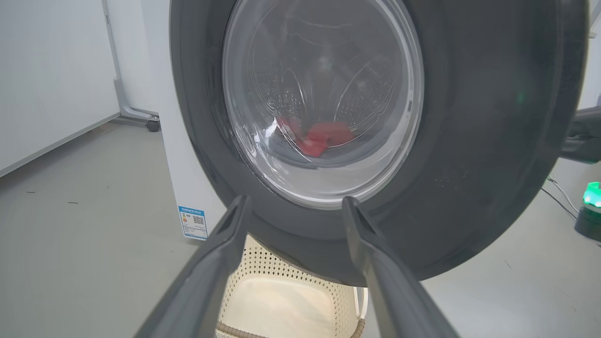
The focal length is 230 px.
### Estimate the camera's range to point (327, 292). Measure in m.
0.563 meters

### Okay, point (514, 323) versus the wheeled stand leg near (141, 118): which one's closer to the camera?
Point (514, 323)

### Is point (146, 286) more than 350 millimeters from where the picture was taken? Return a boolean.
True

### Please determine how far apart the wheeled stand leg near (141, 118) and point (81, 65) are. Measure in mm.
338 millimeters

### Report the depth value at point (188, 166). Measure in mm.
481 millimeters

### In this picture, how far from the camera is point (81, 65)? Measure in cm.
83.2 centimeters

